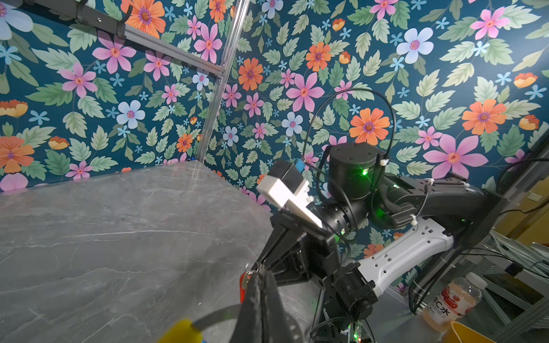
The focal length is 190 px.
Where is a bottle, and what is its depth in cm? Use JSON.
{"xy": [460, 295], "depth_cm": 55.4}
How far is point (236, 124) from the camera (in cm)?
88.3
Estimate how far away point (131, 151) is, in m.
0.671
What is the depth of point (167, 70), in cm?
65.1
